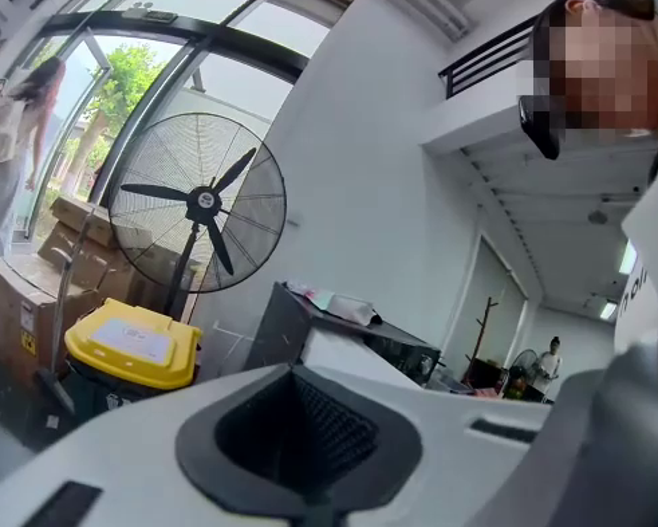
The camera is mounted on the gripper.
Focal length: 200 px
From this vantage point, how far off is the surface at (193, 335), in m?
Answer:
0.639 m
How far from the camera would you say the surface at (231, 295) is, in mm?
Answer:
1075 mm
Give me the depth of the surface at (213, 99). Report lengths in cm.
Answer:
117.0 cm
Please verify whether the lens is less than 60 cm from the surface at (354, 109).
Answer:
no
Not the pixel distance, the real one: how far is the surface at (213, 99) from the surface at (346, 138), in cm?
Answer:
108.9 cm
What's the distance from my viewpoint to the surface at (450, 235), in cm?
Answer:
190.2 cm
